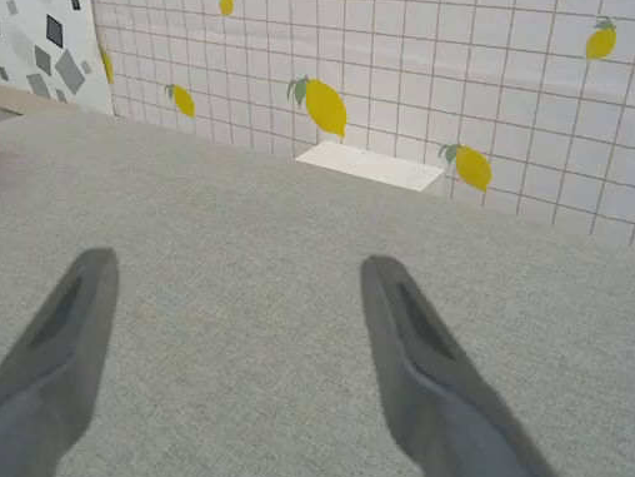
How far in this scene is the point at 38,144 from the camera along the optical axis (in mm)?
510

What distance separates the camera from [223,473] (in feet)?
0.747

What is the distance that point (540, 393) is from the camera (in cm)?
26.9

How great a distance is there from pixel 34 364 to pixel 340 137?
0.982 m

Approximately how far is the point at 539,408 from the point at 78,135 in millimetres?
439

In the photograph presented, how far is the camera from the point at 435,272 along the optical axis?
344 mm

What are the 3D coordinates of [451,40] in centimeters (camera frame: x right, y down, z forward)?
(18.1, -26.9, 86.8)

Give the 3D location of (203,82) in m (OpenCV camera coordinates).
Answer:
(-0.216, -0.298, 1.151)

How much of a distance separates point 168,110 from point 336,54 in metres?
0.426

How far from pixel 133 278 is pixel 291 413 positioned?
126mm

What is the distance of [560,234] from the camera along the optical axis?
1.293ft

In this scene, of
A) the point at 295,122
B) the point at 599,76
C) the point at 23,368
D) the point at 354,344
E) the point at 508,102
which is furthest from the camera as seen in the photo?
the point at 295,122

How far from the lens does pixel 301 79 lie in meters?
1.026

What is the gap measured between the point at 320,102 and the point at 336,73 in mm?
60

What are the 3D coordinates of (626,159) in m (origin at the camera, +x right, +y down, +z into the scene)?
(0.377, -0.098, 0.825)

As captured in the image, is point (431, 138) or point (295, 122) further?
point (295, 122)

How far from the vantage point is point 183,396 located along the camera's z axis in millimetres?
258

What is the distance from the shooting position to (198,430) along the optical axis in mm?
244

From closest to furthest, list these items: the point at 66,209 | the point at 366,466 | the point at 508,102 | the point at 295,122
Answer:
the point at 366,466, the point at 66,209, the point at 508,102, the point at 295,122

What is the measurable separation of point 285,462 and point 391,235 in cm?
17.8

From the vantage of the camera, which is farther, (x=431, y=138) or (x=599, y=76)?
(x=431, y=138)

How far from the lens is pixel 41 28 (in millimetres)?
1347

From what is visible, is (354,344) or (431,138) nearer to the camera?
(354,344)
